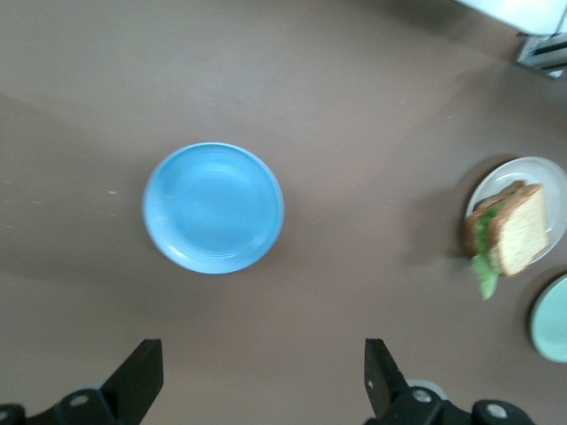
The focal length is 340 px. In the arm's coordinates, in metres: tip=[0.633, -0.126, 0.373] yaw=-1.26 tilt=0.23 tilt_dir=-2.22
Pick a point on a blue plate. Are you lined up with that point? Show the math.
Blue plate: at (213, 199)
Where the gripper would land: (246, 191)
Error right in the picture: about -0.049 m
Error up in the picture: about -0.012 m
Picture right, in the arm's axes = (cos(yaw), sin(yaw)) = (cos(-1.26), sin(-1.26)) = (0.306, -0.952)
Picture up, in the arm's axes = (-sin(yaw), cos(yaw)) = (0.952, 0.306)
Move = error right * picture right + error up * picture up = -0.049 * (0.306, -0.952) + (-0.012) * (0.952, 0.306) = (-0.026, 0.043) m
Target = tip + move = (0.633, -0.126) + (-0.026, 0.043) = (0.607, -0.083) m
Length of the move = sqrt((-0.026)^2 + 0.043^2) = 0.050 m
Lined up (within 0.02 m)? 0.050 >= 0.02, so no
